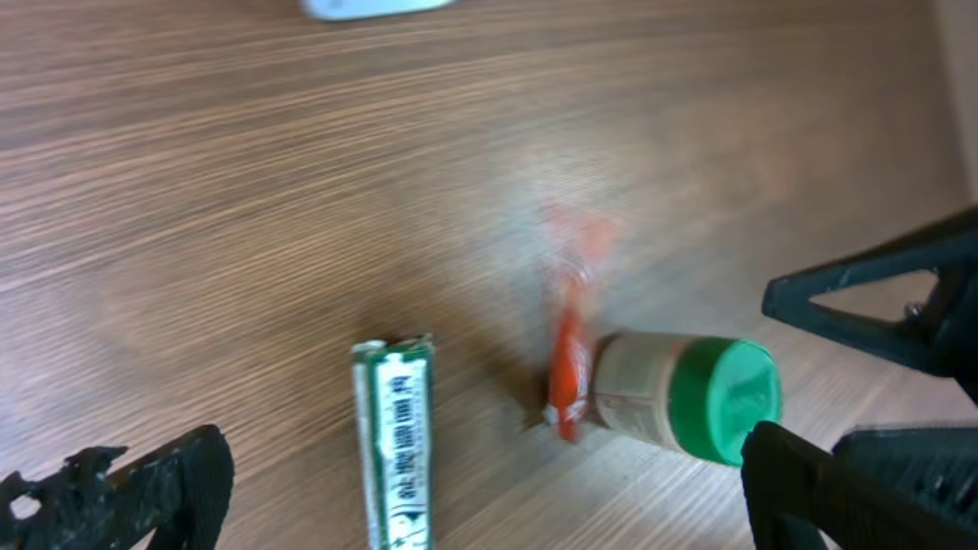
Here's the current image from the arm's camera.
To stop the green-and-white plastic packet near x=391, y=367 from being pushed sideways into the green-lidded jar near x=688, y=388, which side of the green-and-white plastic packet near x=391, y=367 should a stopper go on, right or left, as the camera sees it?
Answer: right
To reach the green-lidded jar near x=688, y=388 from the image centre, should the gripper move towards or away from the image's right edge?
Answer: towards
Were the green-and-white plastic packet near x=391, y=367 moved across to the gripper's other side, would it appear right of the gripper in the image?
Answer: yes
